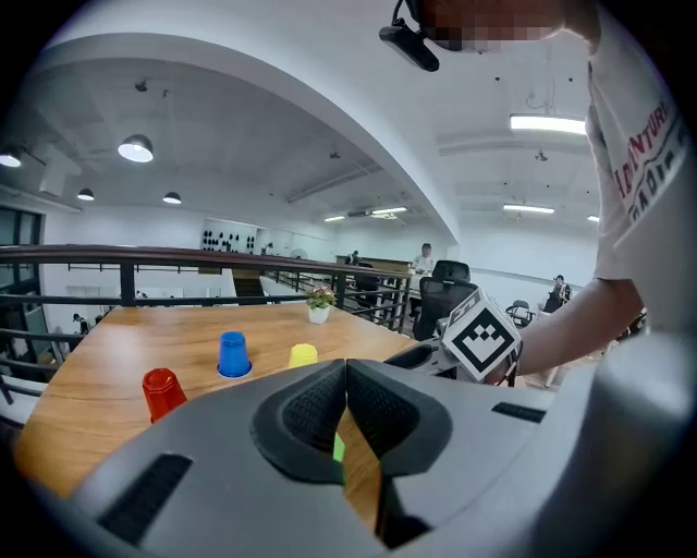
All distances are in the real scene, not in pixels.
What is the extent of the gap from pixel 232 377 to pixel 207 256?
0.600m

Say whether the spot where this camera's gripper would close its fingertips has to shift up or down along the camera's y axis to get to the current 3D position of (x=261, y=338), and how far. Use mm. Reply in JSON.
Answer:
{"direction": "down", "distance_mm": 114}

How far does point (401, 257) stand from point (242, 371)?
5316 millimetres

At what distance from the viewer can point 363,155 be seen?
9.472ft

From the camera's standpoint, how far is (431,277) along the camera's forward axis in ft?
4.449

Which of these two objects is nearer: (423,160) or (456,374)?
(456,374)

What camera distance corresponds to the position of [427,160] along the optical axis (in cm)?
205.4

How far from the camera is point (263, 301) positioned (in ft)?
2.754

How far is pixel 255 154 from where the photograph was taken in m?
2.951

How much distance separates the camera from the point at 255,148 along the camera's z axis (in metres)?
2.744

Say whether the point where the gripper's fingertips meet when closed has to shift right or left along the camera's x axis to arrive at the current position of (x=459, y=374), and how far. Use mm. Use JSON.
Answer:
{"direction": "right", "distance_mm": 117}

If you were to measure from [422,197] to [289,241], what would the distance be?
172.02 inches

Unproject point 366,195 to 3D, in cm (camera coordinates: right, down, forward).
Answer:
(65.9, -259.8, 465.6)

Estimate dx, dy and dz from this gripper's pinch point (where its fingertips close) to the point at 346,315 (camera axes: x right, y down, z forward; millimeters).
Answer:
(2, 115, 677)

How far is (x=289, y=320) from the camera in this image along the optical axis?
60.6 cm

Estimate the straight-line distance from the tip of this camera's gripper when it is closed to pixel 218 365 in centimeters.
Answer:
34.6

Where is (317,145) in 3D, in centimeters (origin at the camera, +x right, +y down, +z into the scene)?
(-54.2, -269.5, 270.9)

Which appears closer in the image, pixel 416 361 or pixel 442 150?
pixel 416 361

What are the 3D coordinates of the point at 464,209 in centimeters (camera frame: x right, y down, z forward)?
(358.6, -213.4, 407.5)

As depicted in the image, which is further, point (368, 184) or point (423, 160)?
point (368, 184)

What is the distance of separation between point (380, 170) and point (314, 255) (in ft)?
10.754

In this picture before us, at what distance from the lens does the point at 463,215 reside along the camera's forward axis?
161.77 inches

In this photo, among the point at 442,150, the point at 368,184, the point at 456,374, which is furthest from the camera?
the point at 368,184

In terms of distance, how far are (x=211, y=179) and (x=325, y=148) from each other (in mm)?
3576

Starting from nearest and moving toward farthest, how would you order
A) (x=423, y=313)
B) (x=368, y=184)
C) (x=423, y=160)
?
(x=423, y=313) → (x=423, y=160) → (x=368, y=184)

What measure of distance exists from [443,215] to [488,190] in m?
1.818

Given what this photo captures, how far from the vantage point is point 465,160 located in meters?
2.323
